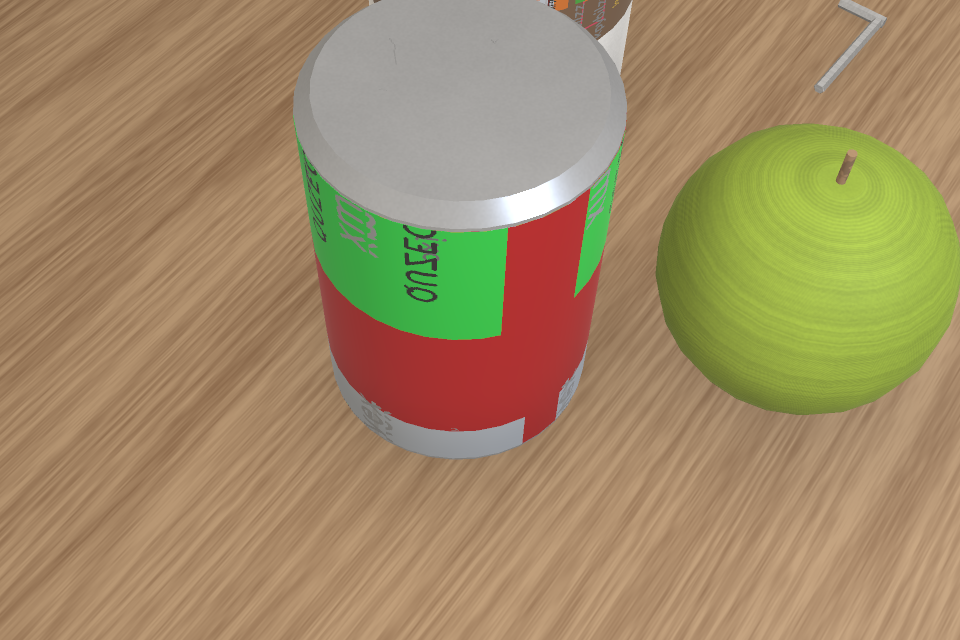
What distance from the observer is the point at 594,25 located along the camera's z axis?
36.0 centimetres

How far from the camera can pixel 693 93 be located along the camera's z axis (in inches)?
16.16

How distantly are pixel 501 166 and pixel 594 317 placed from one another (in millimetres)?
121

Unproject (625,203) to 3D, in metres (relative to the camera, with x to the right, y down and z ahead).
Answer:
(0.047, -0.038, 0.382)

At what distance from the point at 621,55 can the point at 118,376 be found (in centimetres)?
19.4

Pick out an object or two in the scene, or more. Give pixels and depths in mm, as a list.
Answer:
- hex key (855,45): 420 mm

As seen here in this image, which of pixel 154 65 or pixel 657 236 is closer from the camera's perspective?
pixel 657 236

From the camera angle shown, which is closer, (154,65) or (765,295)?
(765,295)

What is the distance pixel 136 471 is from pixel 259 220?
0.304 ft

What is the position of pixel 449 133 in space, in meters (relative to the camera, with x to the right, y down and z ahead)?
(-0.006, -0.040, 0.248)

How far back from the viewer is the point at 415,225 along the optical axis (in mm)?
240

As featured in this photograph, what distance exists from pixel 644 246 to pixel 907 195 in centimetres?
9.7

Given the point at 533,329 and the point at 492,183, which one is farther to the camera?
the point at 533,329

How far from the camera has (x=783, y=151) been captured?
11.79 inches

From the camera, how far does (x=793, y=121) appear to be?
1.325 feet

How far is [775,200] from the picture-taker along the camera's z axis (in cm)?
29.0

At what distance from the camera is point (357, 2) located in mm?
433

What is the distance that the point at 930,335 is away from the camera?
0.973ft
